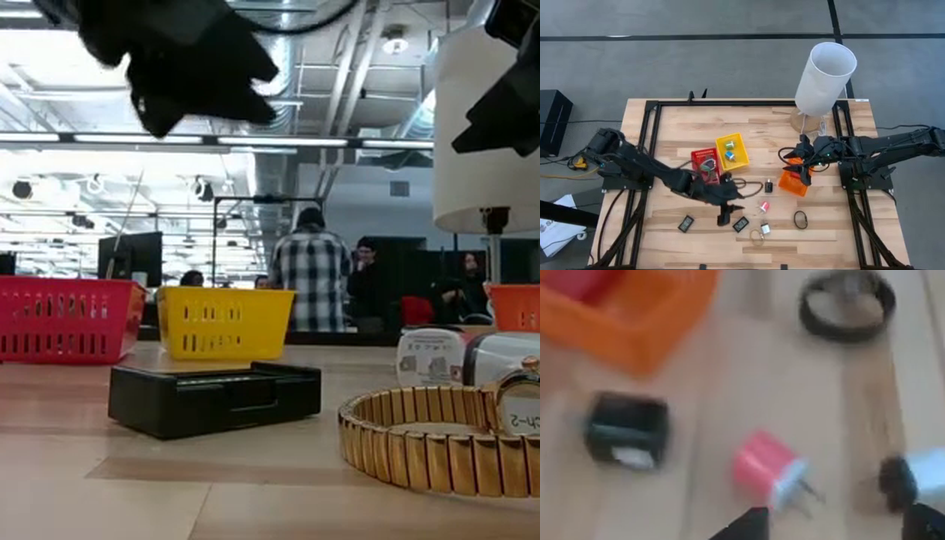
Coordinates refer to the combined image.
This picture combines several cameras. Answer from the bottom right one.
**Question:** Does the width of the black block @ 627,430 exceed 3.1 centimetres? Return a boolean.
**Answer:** true

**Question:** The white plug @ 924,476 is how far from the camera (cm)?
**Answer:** 25.1 centimetres

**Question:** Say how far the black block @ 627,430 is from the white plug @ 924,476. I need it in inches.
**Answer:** 6.3 inches

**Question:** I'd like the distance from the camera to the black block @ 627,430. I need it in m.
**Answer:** 0.237 metres

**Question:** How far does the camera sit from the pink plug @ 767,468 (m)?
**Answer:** 0.240 metres

